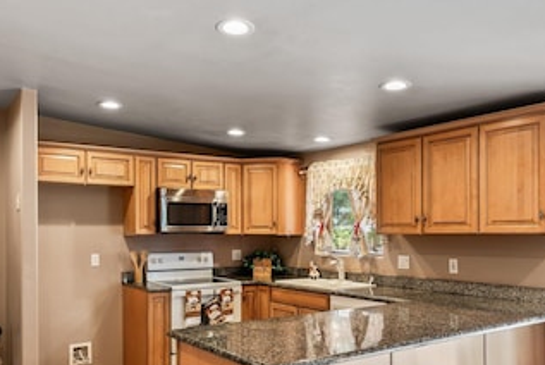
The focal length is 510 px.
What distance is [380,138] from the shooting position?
447 cm

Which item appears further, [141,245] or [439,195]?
[141,245]

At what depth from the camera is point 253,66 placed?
9.86 feet

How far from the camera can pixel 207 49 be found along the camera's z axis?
9.00ft

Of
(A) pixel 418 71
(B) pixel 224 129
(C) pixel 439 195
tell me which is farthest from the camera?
(B) pixel 224 129

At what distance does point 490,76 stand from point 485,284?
1579 mm

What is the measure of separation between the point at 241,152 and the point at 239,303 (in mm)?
1825

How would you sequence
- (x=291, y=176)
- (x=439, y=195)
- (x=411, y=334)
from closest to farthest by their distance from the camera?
(x=411, y=334)
(x=439, y=195)
(x=291, y=176)

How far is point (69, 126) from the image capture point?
4510 millimetres

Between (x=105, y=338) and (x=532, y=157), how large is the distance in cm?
379

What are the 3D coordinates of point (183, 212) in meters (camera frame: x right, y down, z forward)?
(-0.86, 0.30, 4.77)

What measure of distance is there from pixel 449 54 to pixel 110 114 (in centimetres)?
266

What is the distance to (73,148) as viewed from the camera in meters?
4.22

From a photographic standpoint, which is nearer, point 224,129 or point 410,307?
point 410,307

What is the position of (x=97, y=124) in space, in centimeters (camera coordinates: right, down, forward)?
(-161, -51, 460)

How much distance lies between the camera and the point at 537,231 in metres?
3.32

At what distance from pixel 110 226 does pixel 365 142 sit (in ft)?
8.48

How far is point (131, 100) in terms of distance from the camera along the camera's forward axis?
3763 mm

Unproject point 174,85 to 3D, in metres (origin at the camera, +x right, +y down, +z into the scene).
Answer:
(-0.65, -0.63, 3.38)

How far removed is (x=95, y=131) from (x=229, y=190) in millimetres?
1436

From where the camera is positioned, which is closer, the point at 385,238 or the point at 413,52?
the point at 413,52

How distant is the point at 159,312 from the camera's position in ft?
14.2

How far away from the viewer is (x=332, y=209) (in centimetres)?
536
